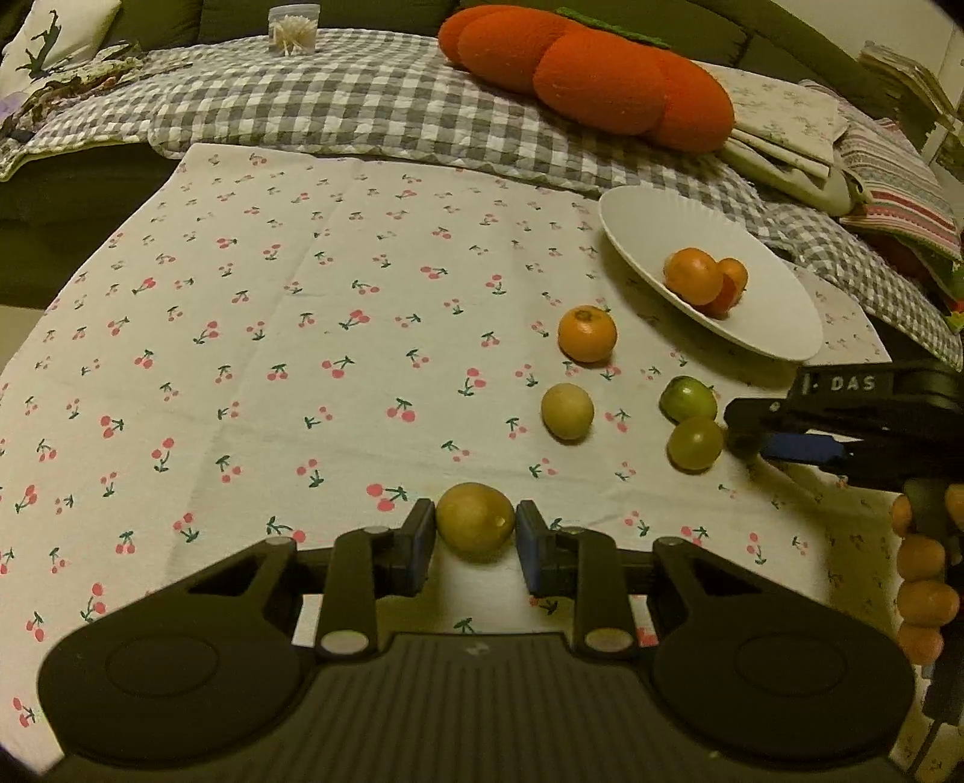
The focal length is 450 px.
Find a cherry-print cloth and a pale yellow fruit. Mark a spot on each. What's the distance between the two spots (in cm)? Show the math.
Cherry-print cloth: pixel (302, 346), depth: about 22.9 cm
Pale yellow fruit: pixel (567, 409), depth: about 21.1 cm
Gap across the image: about 14.1 cm
Depth gap = 22.9 - 21.1 = 1.8 cm
Total distance = sqrt(gap across the image^2 + depth gap^2) = sqrt(14.1^2 + 1.8^2) = 14.2 cm
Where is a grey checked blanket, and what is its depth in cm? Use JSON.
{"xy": [379, 93], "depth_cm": 35.2}
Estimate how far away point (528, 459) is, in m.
0.212
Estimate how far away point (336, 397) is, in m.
0.214
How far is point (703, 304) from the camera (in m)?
0.302
